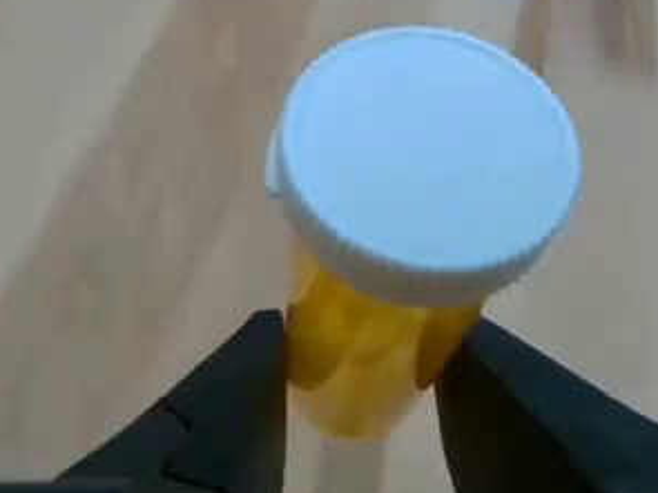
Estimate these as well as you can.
| the white cap width (real) | 3 centimeters. |
| the white cap distance from lens | 6 centimeters. |
